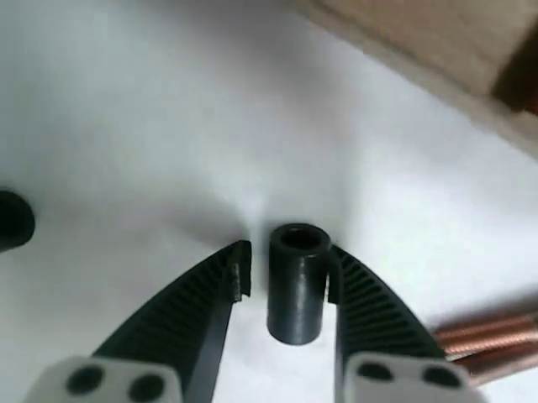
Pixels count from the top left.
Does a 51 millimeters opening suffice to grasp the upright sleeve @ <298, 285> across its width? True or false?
True.
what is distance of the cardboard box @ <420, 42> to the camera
82 millimeters.
